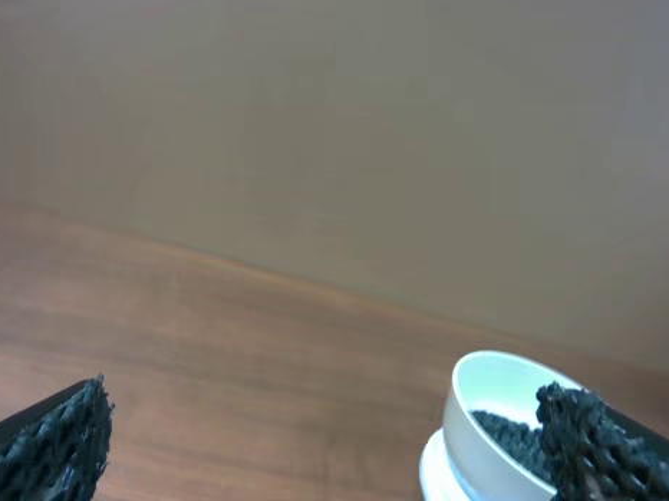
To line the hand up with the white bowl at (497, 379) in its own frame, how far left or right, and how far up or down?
right by 14.8 centimeters and down by 23.1 centimeters
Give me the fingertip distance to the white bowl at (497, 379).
approximately 37.9 centimeters
